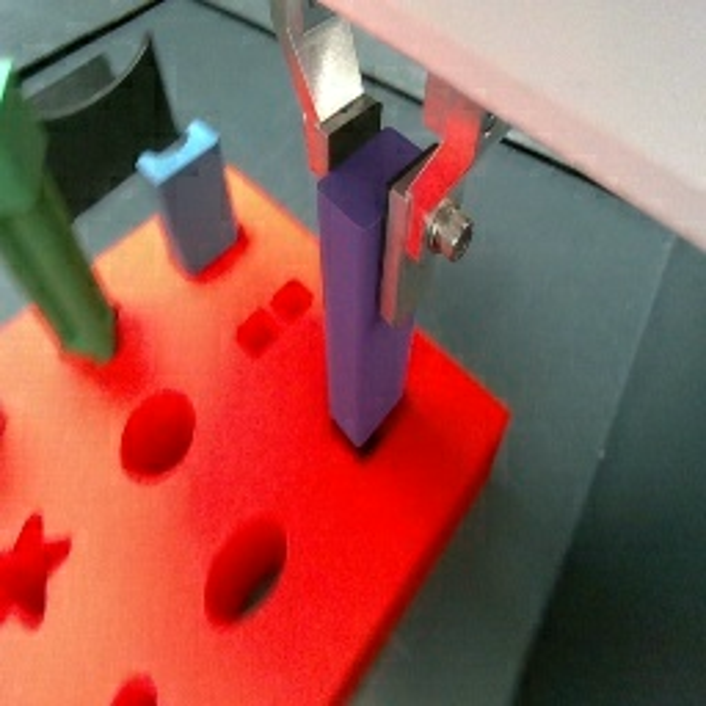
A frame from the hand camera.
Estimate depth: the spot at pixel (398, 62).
44.3 centimeters
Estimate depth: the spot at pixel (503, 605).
21.0 centimeters
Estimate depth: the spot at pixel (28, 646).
16.4 centimeters
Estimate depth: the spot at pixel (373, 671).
19.9 centimeters
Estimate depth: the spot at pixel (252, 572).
20.5 centimeters
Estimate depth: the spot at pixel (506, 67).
6.3 centimeters
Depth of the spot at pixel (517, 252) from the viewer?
32.5 centimeters
